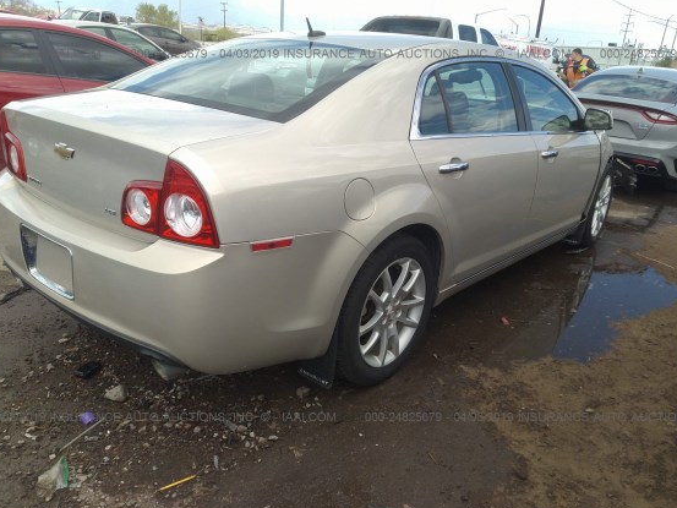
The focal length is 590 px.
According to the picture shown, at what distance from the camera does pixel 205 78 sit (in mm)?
2975

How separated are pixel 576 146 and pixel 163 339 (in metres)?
3.22

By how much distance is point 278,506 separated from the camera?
2168 mm

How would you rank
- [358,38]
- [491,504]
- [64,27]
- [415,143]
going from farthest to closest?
[64,27] > [358,38] > [415,143] > [491,504]

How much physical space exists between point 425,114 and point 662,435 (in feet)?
6.17

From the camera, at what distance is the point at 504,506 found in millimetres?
2213

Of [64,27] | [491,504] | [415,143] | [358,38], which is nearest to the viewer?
[491,504]

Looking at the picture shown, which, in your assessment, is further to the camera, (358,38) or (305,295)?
(358,38)

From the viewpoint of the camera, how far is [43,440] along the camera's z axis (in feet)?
8.05

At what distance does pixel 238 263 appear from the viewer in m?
2.08

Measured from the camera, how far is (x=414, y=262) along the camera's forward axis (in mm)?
2873

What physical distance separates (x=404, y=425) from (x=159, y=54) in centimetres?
1001

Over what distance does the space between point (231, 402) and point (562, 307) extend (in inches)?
94.5

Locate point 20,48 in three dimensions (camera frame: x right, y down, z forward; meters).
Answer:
(-3.00, -1.94, 5.71)

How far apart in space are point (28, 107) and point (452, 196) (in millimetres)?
1982

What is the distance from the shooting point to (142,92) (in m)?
2.94

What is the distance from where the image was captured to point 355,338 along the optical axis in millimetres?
2621

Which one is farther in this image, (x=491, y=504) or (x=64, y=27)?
(x=64, y=27)

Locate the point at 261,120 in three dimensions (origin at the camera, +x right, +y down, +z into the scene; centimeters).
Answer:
(-31, -54, 241)

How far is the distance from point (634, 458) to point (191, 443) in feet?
6.29

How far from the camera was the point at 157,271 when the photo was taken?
206 cm

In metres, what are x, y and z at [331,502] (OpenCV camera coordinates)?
(-0.03, 0.93, 2.19)

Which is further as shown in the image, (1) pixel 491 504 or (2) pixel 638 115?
(2) pixel 638 115
